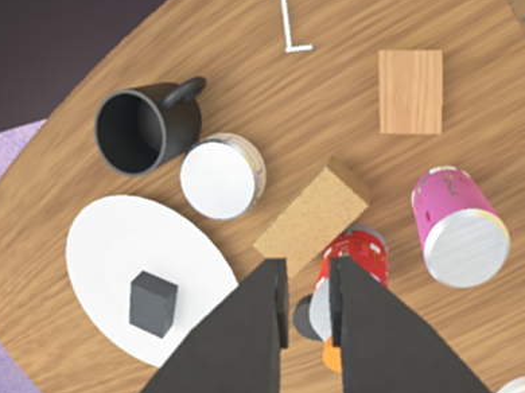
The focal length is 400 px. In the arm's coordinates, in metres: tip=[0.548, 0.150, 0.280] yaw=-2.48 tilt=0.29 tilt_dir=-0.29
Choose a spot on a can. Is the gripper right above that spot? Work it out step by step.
Can: pixel (458, 229)
Going straight down, the gripper lands at: (355, 119)
Offset right in the image ≈ 0.080 m
Offset up in the image ≈ -0.057 m
Image right, in the arm's axes = (cos(yaw), sin(yaw)) = (cos(-2.48), sin(-2.48)) = (-0.789, -0.614)
Image up, in the arm's axes = (-sin(yaw), cos(yaw)) = (0.614, -0.789)
Move = offset right · image right + offset up · image up = 0.080 · (-0.789, -0.614) + (-0.057) · (0.614, -0.789) = (-0.098, -0.004) m
New position = tip + move = (0.548, 0.150) + (-0.098, -0.004) = (0.450, 0.146) m
Distance to move = √((-0.098)² + (-0.004)²) = 0.098 m
Lined up (within 0.02 m)? 0.098 ≥ 0.02, so no
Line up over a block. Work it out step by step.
Block: pixel (409, 90)
Going straight down, the gripper lands at: (355, 119)
Offset right in the image ≈ 0.048 m
Offset up in the image ≈ 0.031 m
Image right, in the arm's axes = (cos(yaw), sin(yaw)) = (cos(-2.48), sin(-2.48)) = (-0.789, -0.614)
Image up, in the arm's axes = (-sin(yaw), cos(yaw)) = (0.614, -0.789)
Move = offset right · image right + offset up · image up = 0.048 · (-0.789, -0.614) + 0.031 · (0.614, -0.789) = (-0.019, -0.054) m
New position = tip + move = (0.548, 0.150) + (-0.019, -0.054) = (0.529, 0.096) m
Distance to move = √((-0.019)² + (-0.054)²) = 0.057 m
Lined up to begin with (within 0.02 m)? 0.057 ≥ 0.02, so no
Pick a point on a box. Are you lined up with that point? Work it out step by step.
Box: pixel (314, 216)
Going straight down, the gripper lands at: (355, 119)
Offset right in the image ≈ -0.034 m
Offset up in the image ≈ -0.081 m
Image right, in the arm's axes = (cos(yaw), sin(yaw)) = (cos(-2.48), sin(-2.48)) = (-0.789, -0.614)
Image up, in the arm's axes = (-sin(yaw), cos(yaw)) = (0.614, -0.789)
Move = offset right · image right + offset up · image up = -0.034 · (-0.789, -0.614) + (-0.081) · (0.614, -0.789) = (-0.023, 0.085) m
New position = tip + move = (0.548, 0.150) + (-0.023, 0.085) = (0.525, 0.235) m
Distance to move = √((-0.023)² + 0.085²) = 0.088 m
Lined up (within 0.02 m)? 0.088 ≥ 0.02, so no
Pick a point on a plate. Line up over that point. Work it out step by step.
Plate: pixel (133, 248)
Going straight down, the gripper lands at: (355, 119)
Offset right in the image ≈ -0.270 m
Offset up in the image ≈ -0.157 m
Image right, in the arm's axes = (cos(yaw), sin(yaw)) = (cos(-2.48), sin(-2.48)) = (-0.789, -0.614)
Image up, in the arm's axes = (-sin(yaw), cos(yaw)) = (0.614, -0.789)
Move = offset right · image right + offset up · image up = -0.270 · (-0.789, -0.614) + (-0.157) · (0.614, -0.789) = (0.117, 0.290) m
New position = tip + move = (0.548, 0.150) + (0.117, 0.290) = (0.665, 0.440) m
Distance to move = √(0.117² + 0.290²) = 0.313 m
Lined up to begin with (within 0.02 m)? 0.313 ≥ 0.02, so no
